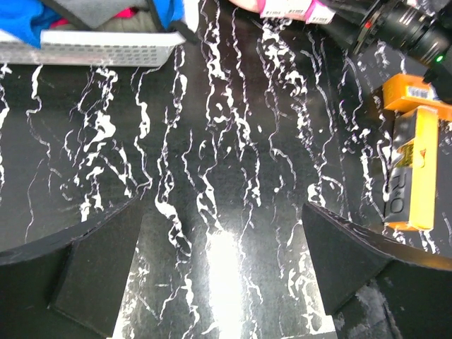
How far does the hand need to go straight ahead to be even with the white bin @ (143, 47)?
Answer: Approx. 24.6 centimeters.
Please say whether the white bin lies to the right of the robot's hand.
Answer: No.
